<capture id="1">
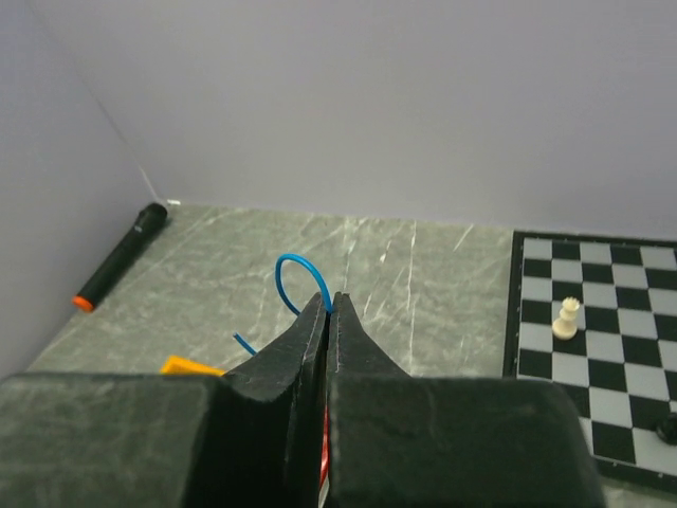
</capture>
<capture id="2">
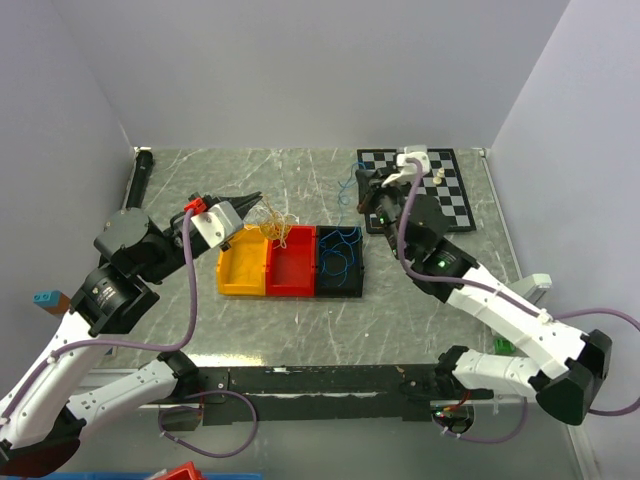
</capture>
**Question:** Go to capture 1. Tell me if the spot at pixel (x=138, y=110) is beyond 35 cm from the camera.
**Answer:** Yes.

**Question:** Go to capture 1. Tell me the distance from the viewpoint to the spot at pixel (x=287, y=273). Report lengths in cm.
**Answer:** 67.6

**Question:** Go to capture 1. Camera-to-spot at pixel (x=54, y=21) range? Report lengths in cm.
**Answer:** 65.7

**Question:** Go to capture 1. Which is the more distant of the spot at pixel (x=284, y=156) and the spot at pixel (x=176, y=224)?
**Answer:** spot at pixel (x=176, y=224)

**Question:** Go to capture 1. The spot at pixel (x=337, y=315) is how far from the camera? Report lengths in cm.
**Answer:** 11.9

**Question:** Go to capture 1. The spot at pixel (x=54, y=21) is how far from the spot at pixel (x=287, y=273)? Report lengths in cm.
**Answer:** 54.8

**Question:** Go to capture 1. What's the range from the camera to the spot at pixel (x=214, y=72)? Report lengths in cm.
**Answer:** 62.1

